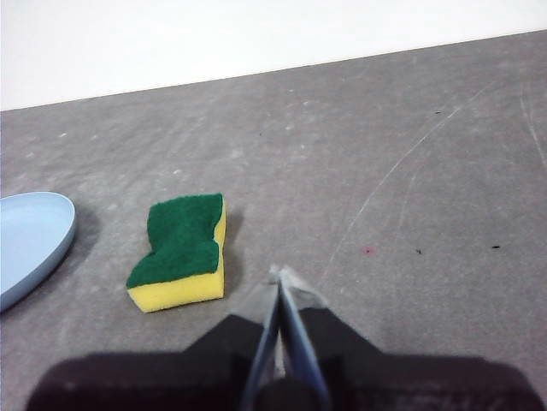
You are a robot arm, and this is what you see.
To grasp the light-blue plate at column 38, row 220, the jaws have to slide left.
To grasp the sponge, the jaws have to slide left.
The approach depth from the fingertips to the light-blue plate is about 0.267 metres.
In the pointing direction, the distance still to close between the jaws and the sponge is 0.123 metres.
